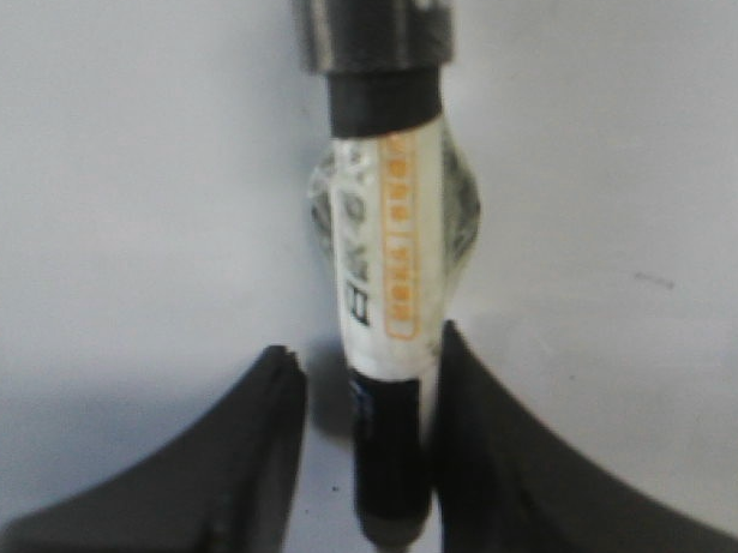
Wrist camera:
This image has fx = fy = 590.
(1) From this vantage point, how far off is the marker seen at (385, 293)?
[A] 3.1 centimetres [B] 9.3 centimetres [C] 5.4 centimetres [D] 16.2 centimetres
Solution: [B]
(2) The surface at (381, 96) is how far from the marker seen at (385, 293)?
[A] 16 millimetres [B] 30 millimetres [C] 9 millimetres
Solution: [B]
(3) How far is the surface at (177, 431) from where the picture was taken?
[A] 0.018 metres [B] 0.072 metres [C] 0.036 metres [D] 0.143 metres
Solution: [D]
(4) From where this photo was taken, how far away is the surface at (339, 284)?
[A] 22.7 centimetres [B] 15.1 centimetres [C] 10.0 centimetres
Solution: [C]
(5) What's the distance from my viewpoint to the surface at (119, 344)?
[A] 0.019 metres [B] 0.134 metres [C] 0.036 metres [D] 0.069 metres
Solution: [B]
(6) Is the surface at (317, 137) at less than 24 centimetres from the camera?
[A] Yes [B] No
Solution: [A]
